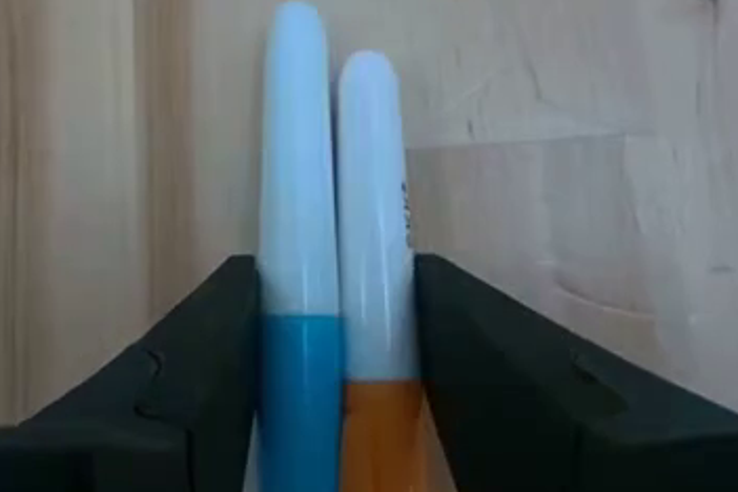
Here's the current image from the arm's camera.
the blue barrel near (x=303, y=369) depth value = 9 cm
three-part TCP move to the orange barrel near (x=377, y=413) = right: 0 cm, down: 1 cm, back: 2 cm
